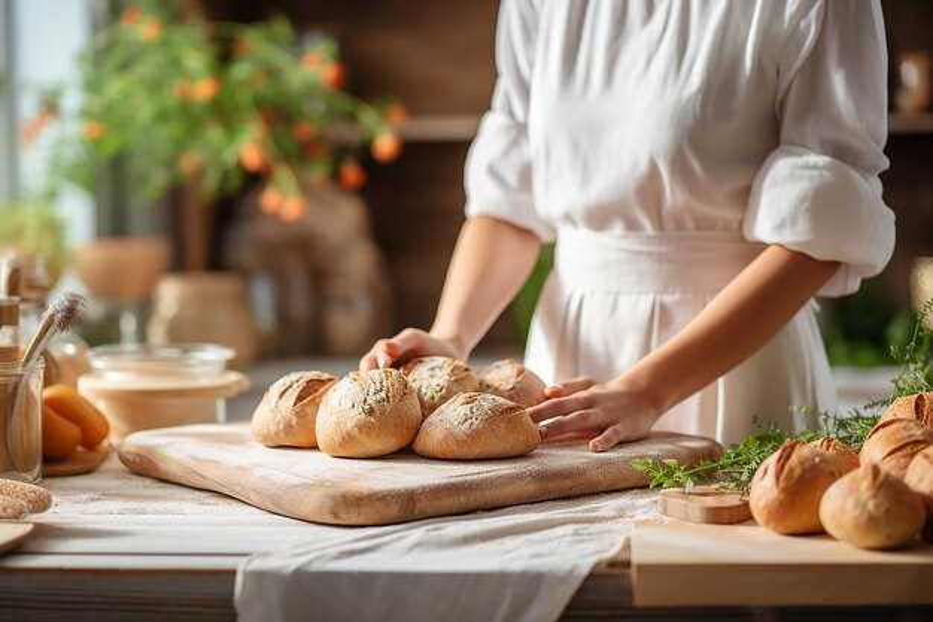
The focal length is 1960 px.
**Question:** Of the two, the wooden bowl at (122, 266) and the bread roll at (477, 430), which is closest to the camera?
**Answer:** the bread roll

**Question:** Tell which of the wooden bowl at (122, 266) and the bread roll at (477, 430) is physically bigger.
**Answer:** the wooden bowl

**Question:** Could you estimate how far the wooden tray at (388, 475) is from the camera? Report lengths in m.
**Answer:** 1.56 m

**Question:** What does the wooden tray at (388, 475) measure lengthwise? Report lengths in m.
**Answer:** 0.48 m

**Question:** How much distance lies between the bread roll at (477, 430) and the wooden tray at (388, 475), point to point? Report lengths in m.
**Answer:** 0.09 m

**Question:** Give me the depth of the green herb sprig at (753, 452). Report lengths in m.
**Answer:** 1.60 m

